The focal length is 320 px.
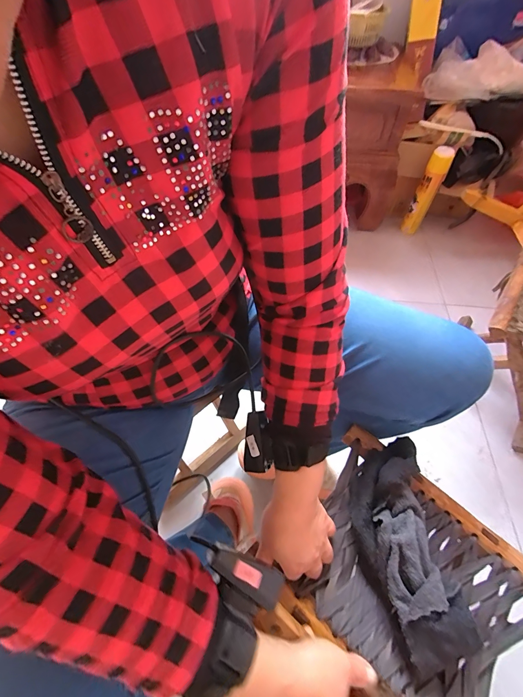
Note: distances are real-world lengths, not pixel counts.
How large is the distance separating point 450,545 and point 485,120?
144.9 cm

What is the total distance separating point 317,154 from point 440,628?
1.491 ft

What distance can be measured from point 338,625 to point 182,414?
0.984ft

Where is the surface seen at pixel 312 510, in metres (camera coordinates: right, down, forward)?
(0.056, 0.176, 0.347)

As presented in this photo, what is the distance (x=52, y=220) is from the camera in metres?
0.154

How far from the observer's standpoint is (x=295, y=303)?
284 mm

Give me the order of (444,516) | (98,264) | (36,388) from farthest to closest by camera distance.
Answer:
(444,516) → (36,388) → (98,264)

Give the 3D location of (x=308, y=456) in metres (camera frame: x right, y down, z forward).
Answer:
(0.047, 0.108, 0.318)

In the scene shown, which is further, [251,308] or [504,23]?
[504,23]

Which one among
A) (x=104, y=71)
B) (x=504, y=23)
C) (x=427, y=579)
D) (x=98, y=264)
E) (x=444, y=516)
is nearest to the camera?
(x=104, y=71)

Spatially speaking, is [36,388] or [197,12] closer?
[197,12]

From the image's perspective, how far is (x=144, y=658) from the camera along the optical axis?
21.1cm

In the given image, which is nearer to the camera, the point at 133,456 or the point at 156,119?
the point at 156,119

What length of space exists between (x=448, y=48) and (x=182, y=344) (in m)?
1.519

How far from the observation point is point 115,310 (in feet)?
0.669

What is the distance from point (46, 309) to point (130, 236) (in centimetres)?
6.0

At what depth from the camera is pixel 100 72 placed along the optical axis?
13.5cm

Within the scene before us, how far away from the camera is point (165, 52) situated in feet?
0.457

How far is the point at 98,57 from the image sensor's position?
13.2 cm

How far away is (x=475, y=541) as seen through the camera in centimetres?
39.4

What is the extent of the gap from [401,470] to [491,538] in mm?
134

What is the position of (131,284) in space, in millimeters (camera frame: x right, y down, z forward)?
(-82, -40, 200)

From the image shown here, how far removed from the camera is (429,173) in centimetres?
111.9
